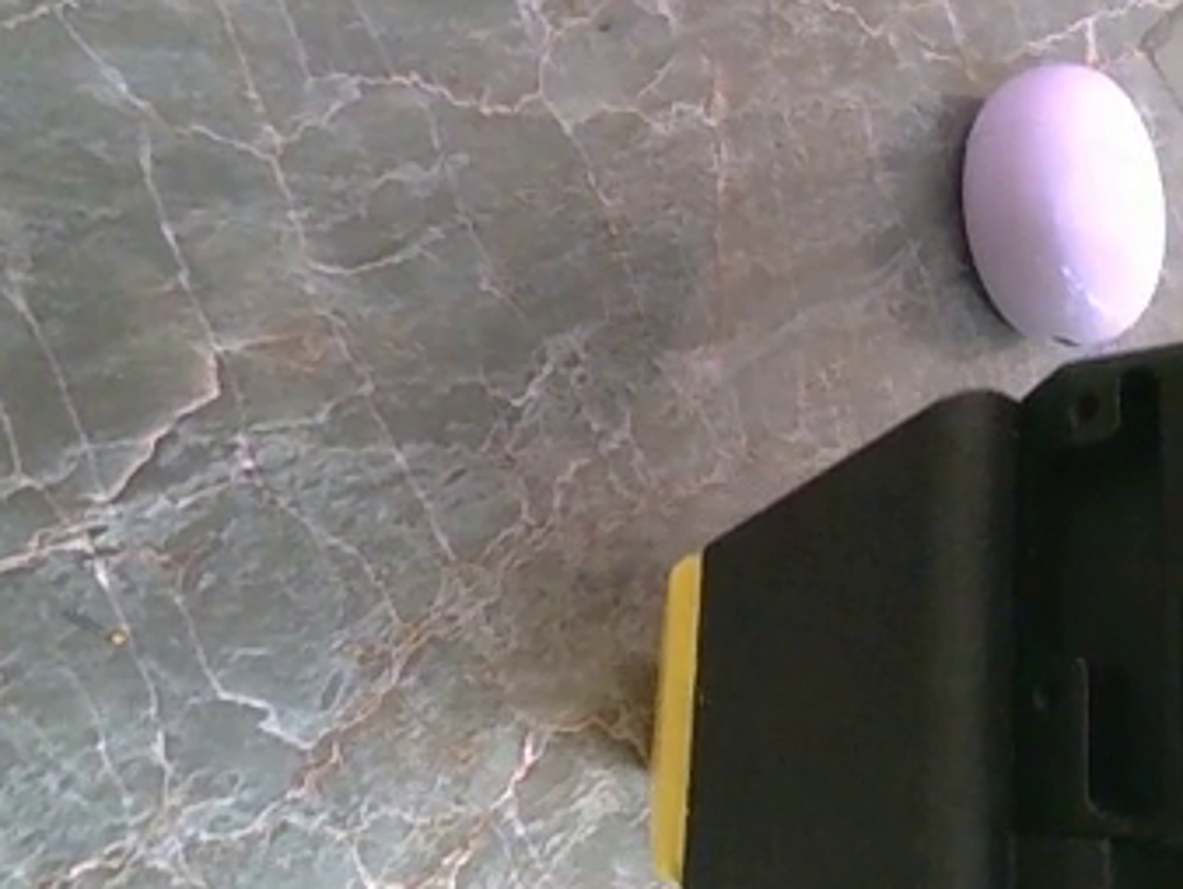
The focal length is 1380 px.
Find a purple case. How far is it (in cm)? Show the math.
Position in the image: (1065, 204)
Opposite edges: (1062, 64), (1062, 344)
Apparent size = 344 - 64 = 280 px
Physical size ≈ 4.8 cm
Distance = focal length * physical size / apparent size = 1380 * 4.8 / 280 = 23.7 cm
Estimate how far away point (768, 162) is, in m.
0.203
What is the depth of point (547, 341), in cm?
17.0
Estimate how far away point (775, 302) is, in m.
0.202
